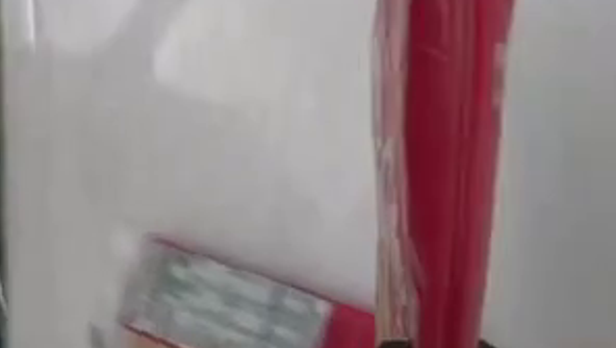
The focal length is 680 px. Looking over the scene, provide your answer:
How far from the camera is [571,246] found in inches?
7.87

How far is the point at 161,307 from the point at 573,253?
0.562 ft

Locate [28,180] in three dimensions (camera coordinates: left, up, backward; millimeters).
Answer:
(152, -4, -380)

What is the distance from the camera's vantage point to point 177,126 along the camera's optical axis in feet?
1.03

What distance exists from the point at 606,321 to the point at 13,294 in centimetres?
31.2

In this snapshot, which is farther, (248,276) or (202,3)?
(202,3)

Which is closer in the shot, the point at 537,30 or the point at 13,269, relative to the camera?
the point at 537,30

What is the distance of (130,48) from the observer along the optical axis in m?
0.34

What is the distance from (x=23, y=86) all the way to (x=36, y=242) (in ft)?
0.29

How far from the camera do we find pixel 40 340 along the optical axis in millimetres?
357

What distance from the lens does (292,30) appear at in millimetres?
280

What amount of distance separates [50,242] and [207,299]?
13.1 centimetres

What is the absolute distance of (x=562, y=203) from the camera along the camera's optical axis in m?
0.20

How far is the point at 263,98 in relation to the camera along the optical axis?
285 millimetres

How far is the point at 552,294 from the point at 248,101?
0.15 m

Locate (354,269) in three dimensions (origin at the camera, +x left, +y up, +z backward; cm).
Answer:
(-1.8, -3.5, -24.5)

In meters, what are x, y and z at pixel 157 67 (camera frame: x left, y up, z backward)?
(0.070, 0.049, -0.327)

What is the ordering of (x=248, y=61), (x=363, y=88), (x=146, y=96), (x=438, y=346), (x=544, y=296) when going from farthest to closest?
(x=146, y=96)
(x=248, y=61)
(x=363, y=88)
(x=544, y=296)
(x=438, y=346)

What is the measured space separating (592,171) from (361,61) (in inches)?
3.81

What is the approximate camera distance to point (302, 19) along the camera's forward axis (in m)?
0.28

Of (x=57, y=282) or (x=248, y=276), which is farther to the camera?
(x=57, y=282)

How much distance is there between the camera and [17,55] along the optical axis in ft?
1.31

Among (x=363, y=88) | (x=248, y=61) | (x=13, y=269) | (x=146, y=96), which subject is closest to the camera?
(x=363, y=88)
